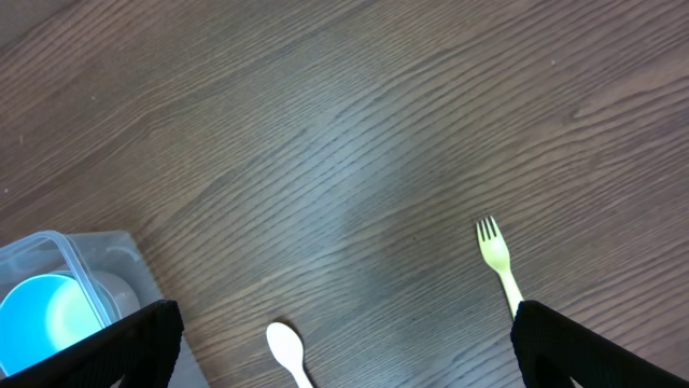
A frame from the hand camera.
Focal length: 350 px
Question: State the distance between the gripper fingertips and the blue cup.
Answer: 16.8 inches

